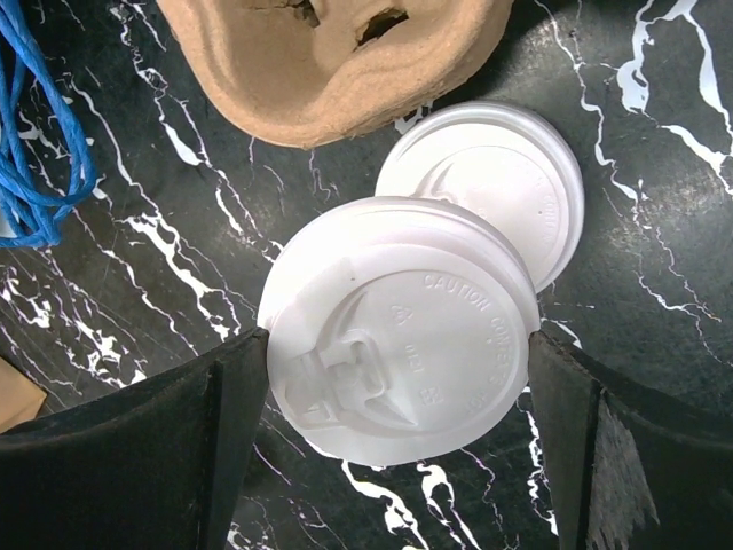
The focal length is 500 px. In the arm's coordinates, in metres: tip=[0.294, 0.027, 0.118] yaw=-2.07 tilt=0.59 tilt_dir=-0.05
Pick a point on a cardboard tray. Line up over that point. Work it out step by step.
Cardboard tray: at (326, 56)
Going straight down, the gripper lands at: (397, 338)
Error right in the image ≈ -0.048 m
Error up in the image ≈ 0.083 m
Image right, in the arm's axes = (cos(yaw), sin(yaw)) = (cos(-2.07), sin(-2.07)) = (-0.479, -0.878)
Image up, in the arm's axes = (-sin(yaw), cos(yaw)) = (0.878, -0.479)
Move = error right * image right + error up * image up = -0.048 * (-0.479, -0.878) + 0.083 * (0.878, -0.479) = (0.096, 0.002) m
Goal = tip + move = (0.294, 0.027) + (0.096, 0.002) = (0.390, 0.029) m
Length of the move = sqrt(0.096^2 + 0.002^2) = 0.096 m
Lined up before moving (within 0.02 m)? 0.096 >= 0.02, so no
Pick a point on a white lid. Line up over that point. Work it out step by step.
White lid: at (402, 331)
Going straight down, the gripper lands at: (397, 338)
Error right in the image ≈ 0.003 m
Error up in the image ≈ 0.006 m
Image right, in the arm's axes = (cos(yaw), sin(yaw)) = (cos(-2.07), sin(-2.07)) = (-0.479, -0.878)
Image up, in the arm's axes = (-sin(yaw), cos(yaw)) = (0.878, -0.479)
Move = error right * image right + error up * image up = 0.003 * (-0.479, -0.878) + 0.006 * (0.878, -0.479) = (0.004, -0.006) m
Goal = tip + move = (0.294, 0.027) + (0.004, -0.006) = (0.298, 0.021) m
Length of the move = sqrt(0.004^2 + (-0.006)^2) = 0.007 m
Lined up before moving (within 0.02 m)? 0.007 < 0.02, so yes
